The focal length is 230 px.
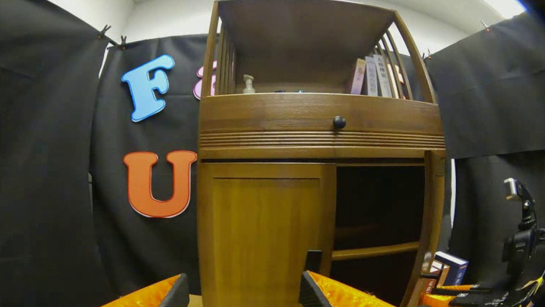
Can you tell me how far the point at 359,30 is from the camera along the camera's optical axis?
655mm

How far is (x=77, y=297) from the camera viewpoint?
0.429 m

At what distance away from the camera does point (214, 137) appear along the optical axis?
41.1 cm

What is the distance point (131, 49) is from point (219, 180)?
3.185 feet

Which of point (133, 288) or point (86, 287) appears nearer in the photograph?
point (86, 287)

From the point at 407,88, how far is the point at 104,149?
107.7 cm

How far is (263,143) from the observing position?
1.346 feet

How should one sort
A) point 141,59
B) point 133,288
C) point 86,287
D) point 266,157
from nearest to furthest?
point 266,157 < point 86,287 < point 133,288 < point 141,59

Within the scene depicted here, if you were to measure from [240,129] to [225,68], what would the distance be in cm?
35.7

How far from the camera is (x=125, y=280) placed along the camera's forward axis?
0.700 metres

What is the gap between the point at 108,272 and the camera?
0.685m

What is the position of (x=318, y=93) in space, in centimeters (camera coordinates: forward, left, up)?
(43.5, -9.2, 13.4)

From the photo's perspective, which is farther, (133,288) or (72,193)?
(133,288)

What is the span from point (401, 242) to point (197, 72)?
968 millimetres

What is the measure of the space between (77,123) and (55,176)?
0.242m

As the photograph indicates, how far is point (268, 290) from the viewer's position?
379 millimetres

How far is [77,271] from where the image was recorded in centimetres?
48.0

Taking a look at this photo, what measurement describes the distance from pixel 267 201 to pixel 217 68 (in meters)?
0.412

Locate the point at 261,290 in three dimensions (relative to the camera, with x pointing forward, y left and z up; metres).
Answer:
(0.379, 0.015, -0.306)

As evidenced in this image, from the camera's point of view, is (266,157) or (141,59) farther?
(141,59)

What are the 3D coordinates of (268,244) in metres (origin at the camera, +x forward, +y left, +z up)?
(0.392, 0.004, -0.190)

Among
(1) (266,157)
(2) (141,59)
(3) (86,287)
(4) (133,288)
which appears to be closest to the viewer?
(1) (266,157)

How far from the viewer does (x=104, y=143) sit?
0.735m
